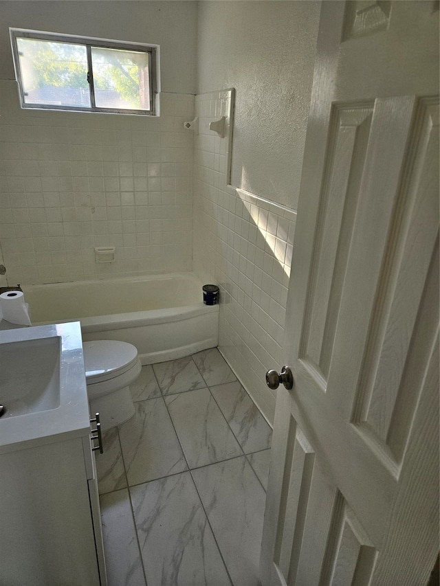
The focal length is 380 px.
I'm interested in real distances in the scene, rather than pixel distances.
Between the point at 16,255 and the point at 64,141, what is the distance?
94 centimetres

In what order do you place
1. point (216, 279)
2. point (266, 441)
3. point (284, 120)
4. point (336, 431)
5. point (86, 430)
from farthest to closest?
point (216, 279)
point (266, 441)
point (284, 120)
point (86, 430)
point (336, 431)

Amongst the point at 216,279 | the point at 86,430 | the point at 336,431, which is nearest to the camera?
the point at 336,431

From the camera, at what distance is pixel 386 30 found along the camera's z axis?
0.62 metres

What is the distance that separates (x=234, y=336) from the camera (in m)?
2.62

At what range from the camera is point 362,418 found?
0.75m

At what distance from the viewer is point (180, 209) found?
3.26 meters

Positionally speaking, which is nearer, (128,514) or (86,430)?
(86,430)

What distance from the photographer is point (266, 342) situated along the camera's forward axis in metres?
2.16

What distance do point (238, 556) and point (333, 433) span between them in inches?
39.6

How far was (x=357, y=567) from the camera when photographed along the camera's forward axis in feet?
2.60

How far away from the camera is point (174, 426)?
2145 millimetres

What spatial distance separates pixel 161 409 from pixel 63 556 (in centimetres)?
115

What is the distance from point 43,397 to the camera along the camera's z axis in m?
1.29

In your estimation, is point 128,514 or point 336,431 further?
point 128,514

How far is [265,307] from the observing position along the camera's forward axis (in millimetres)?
2148

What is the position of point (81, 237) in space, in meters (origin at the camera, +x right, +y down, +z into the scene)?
(-1.13, -0.45, 3.07)

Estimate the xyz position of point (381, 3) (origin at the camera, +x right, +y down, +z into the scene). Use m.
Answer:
(0.27, -0.48, 0.63)

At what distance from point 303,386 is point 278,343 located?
105 centimetres

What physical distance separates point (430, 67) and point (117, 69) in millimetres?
2850

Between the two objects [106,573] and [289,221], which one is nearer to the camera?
[106,573]

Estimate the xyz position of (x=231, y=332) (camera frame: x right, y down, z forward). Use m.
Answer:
(0.08, 0.28, 2.68)

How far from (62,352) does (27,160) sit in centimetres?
203
